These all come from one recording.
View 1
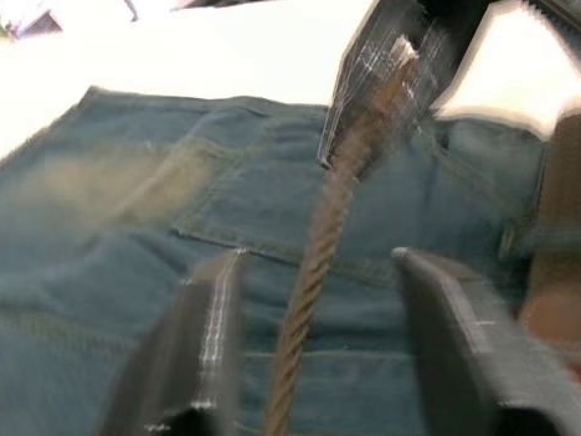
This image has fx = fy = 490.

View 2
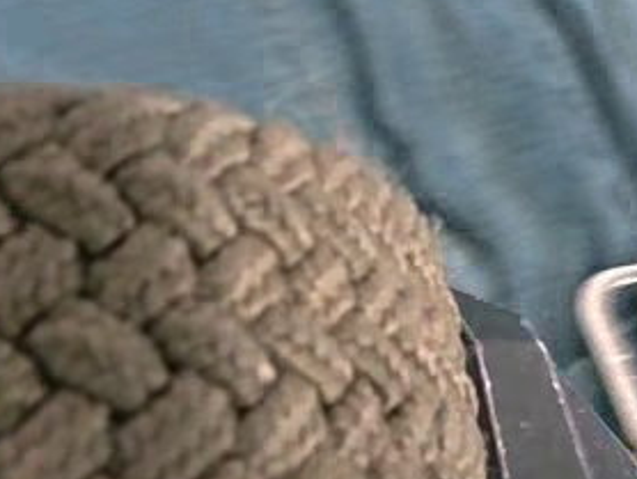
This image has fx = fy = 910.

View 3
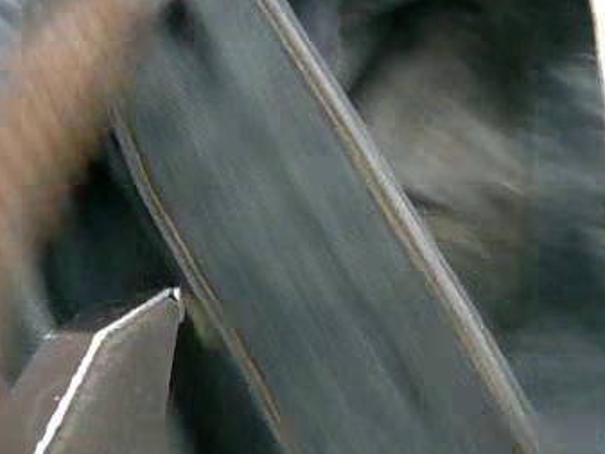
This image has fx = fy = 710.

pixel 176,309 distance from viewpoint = 10.4 cm
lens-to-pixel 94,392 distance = 7.3 cm
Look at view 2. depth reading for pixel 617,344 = 19.2 cm
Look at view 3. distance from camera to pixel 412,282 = 12.3 cm
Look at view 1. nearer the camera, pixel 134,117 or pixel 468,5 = pixel 468,5
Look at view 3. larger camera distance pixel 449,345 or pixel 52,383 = pixel 449,345
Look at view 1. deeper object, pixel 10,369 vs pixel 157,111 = pixel 157,111
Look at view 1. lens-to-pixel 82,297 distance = 25.1 cm
